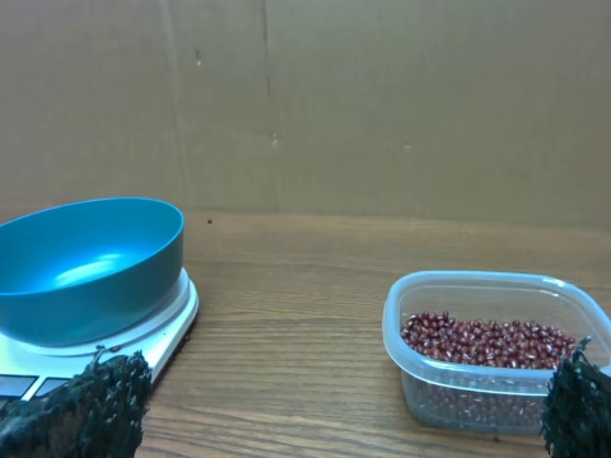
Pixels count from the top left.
[request] In the image, is the white scale at (13,370) down or up with respect to the blue bowl at (23,280)?
[reply] down
[request] gripper close to the blue bowl at (23,280): should it move right or left to line up?
[reply] left
[request] Is the gripper located right or left of the white scale at (13,370) in the camera view?
[reply] right
